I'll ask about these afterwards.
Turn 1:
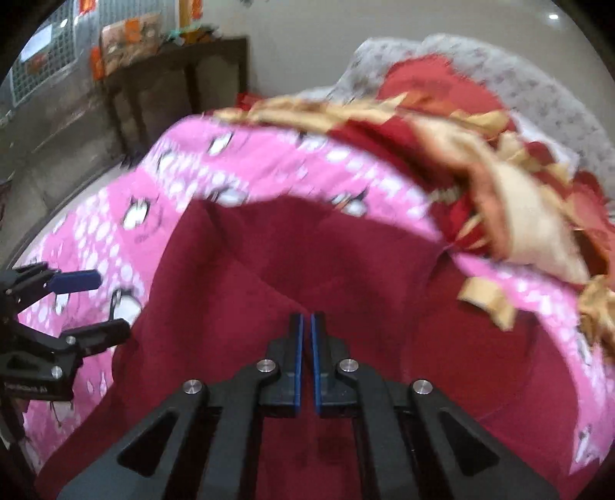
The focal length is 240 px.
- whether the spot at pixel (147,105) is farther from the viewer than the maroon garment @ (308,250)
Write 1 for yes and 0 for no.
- 1
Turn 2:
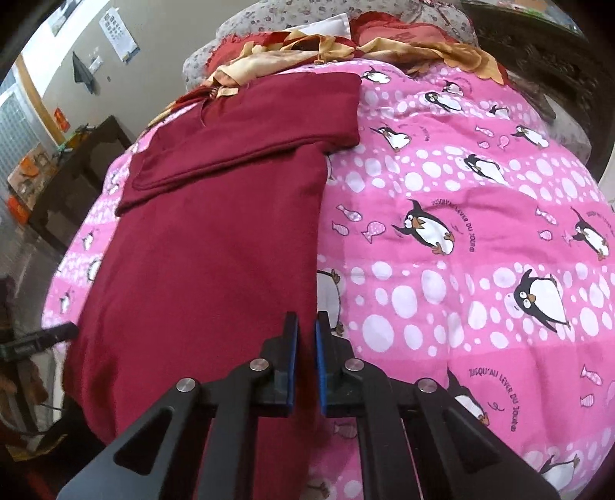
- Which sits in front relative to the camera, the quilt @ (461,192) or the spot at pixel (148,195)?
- the quilt @ (461,192)
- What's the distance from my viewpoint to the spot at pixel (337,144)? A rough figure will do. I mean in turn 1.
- 23 centimeters
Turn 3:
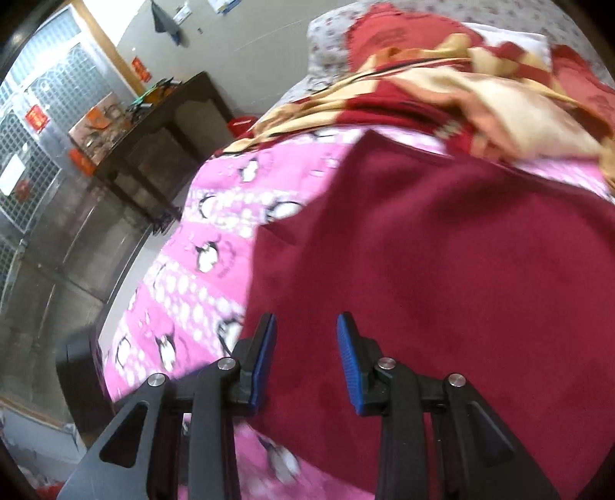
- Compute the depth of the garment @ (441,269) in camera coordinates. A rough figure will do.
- 15 centimeters
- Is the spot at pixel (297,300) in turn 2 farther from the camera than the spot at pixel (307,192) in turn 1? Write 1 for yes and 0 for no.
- 0
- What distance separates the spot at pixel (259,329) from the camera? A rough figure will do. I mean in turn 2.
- 14 centimeters
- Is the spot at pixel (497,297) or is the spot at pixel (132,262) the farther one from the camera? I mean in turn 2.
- the spot at pixel (132,262)
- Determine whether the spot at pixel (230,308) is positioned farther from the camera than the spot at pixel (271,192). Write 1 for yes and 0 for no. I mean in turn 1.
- 0
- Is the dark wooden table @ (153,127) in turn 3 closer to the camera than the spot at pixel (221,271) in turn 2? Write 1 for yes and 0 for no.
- 0
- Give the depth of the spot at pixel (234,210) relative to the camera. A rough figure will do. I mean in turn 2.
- 21 centimeters
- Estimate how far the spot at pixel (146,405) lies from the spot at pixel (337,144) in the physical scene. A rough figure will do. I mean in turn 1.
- 28 centimeters
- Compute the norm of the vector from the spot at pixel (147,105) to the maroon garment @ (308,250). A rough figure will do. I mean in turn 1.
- 232 centimeters
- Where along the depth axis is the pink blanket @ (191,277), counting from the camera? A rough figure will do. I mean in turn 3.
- 28 centimeters
